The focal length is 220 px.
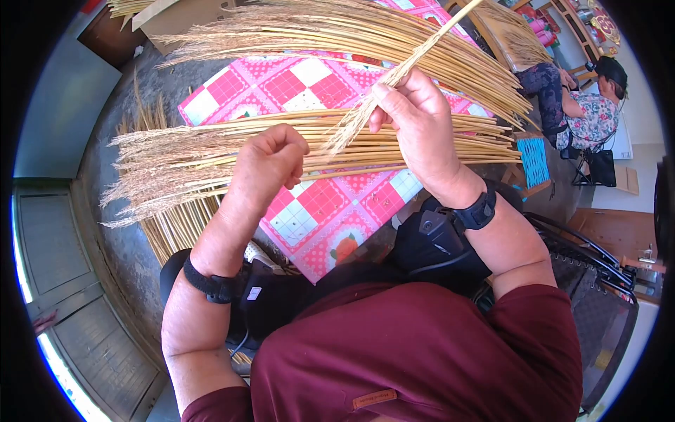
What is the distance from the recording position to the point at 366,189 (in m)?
0.387

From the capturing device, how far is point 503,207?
0.208 metres

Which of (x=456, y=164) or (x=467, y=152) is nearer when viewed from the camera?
(x=456, y=164)

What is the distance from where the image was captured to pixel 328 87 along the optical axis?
0.362 metres

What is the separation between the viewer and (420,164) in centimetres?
18.8

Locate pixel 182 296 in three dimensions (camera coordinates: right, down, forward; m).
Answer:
(-0.181, 0.097, 0.181)

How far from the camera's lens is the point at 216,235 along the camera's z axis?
0.614 feet

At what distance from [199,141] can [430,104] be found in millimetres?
359

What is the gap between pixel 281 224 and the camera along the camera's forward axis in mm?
363

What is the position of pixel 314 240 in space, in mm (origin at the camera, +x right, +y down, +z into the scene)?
(-49, 51, 375)

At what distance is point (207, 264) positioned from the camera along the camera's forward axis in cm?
18.6

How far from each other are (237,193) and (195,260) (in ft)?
0.293

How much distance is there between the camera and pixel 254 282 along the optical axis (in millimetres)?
243

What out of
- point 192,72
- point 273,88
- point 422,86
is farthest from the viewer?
point 192,72

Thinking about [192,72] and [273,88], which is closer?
[273,88]

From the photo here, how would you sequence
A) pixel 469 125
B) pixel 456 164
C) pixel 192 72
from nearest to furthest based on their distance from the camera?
1. pixel 456 164
2. pixel 469 125
3. pixel 192 72

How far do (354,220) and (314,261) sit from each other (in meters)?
0.103

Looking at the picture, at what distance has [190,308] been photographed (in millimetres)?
182

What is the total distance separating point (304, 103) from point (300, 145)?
182mm

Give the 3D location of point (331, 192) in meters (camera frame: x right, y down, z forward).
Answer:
(-0.020, -0.031, 0.377)

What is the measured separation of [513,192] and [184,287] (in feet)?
1.630

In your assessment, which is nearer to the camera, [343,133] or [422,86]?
[422,86]

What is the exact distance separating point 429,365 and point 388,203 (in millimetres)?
292
